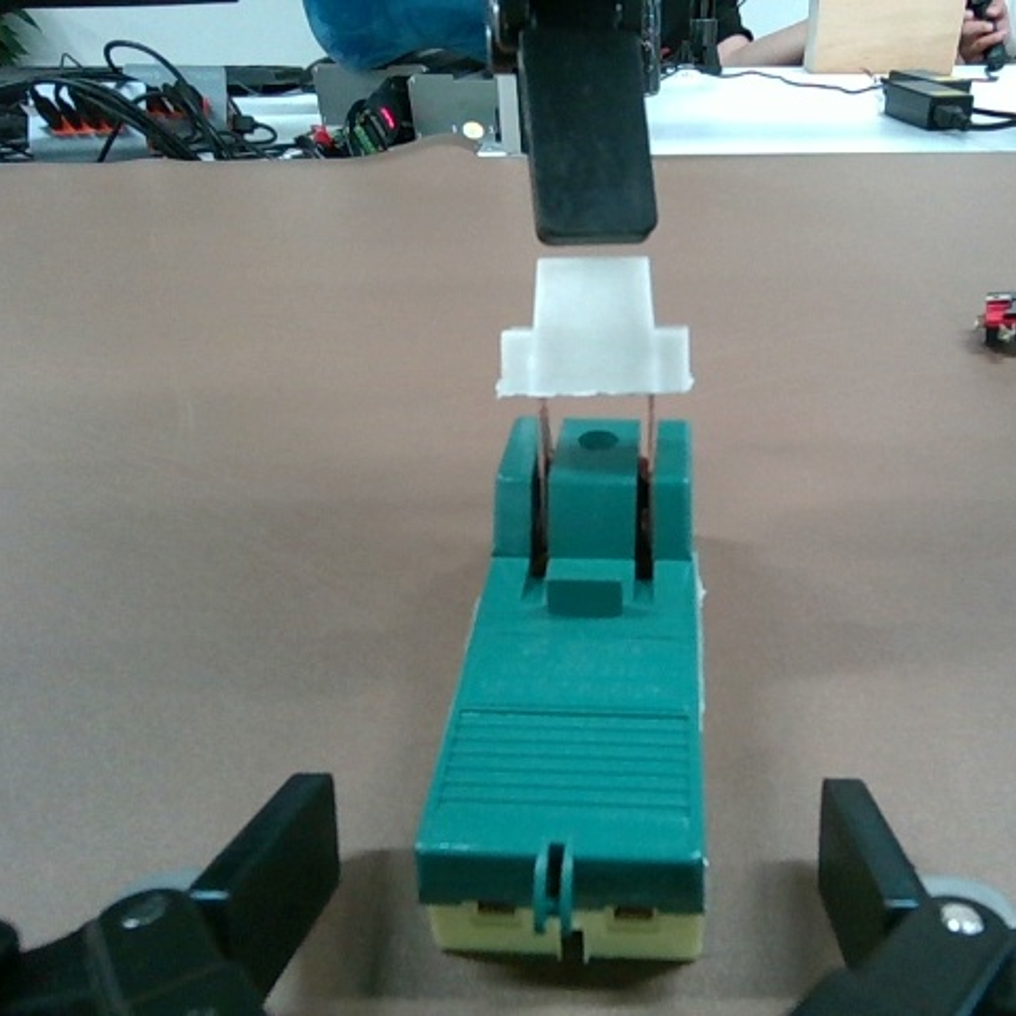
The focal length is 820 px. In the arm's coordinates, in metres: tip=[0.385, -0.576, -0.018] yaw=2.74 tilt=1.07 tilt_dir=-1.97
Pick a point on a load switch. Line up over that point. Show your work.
Load switch: at (583, 699)
Spot straight below the gripper: (577, 827)
Gap right in the picture ≈ 0.003 m
Gap up in the picture ≈ -0.001 m
Picture right, in the arm's axes = (cos(yaw), sin(yaw)) = (cos(2.74), sin(2.74)) = (-0.920, 0.391)
Picture up, in the arm's axes = (-sin(yaw), cos(yaw)) = (-0.391, -0.920)
Move = gap right × picture right + gap up × picture up = 0.003 × (-0.920, 0.391) + (-0.001) × (-0.391, -0.920) = (-0.002, 0.002) m
Target = tip + move = (0.385, -0.576) + (-0.002, 0.002) = (0.383, -0.574) m
Distance to move = √((-0.002)² + 0.002²) = 0.003 m
Already lined up (within 0.02 m)? 0.003 < 0.02, so yes
